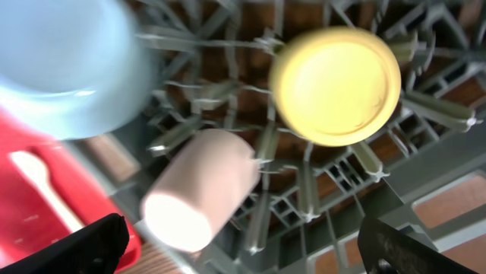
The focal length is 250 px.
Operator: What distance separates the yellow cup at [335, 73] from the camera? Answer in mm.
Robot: 114 millimetres
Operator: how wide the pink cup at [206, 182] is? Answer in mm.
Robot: 64 millimetres
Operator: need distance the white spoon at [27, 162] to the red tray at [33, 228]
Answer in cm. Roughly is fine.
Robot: 13 centimetres
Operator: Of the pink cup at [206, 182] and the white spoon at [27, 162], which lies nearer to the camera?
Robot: The pink cup
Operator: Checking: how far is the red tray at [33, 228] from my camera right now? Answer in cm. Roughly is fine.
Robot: 37 centimetres
